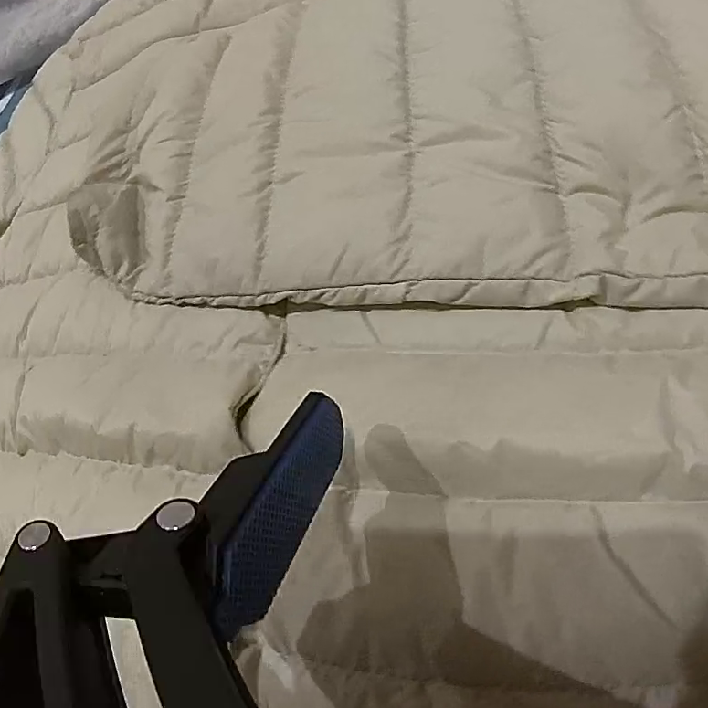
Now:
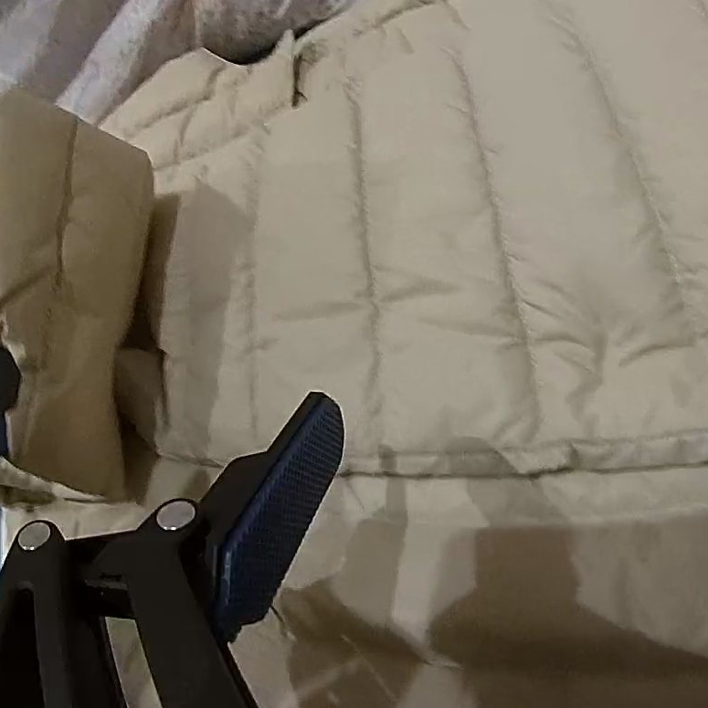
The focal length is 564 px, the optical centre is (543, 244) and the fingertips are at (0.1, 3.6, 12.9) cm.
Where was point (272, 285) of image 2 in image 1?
[300, 126]
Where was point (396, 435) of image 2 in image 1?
[426, 257]
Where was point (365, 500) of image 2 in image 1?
[386, 337]
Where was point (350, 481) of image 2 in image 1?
[367, 315]
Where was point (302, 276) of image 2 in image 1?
[335, 119]
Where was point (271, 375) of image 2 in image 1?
[290, 205]
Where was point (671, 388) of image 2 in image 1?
[693, 237]
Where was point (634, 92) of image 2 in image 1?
[668, 10]
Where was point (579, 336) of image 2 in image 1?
[609, 189]
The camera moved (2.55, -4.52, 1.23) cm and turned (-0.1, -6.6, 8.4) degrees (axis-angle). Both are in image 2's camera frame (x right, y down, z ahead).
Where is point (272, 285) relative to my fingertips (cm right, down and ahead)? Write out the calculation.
Same point in image 1: (300, 126)
Lens distortion: too large to triangulate
Depth ~ 18.2 cm
Right of the camera ~ -9.5 cm
Down from the camera ~ 1.4 cm
Offset = (right, down, depth) - fingertips = (-9.5, 1.4, 18.2) - (0.1, 3.6, 12.9) = (-9.6, -2.2, 5.3) cm
Between the fingers? no
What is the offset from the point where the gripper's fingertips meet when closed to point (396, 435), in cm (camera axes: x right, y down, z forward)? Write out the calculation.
Same point in image 1: (426, 257)
Lens distortion: too large to triangulate
Depth ~ 15.0 cm
Right of the camera ~ -4.2 cm
Down from the camera ~ 5.4 cm
Offset = (right, down, depth) - fingertips = (-4.2, 5.4, 15.0) - (0.1, 3.6, 12.9) = (-4.3, 1.8, 2.1) cm
Between the fingers? no
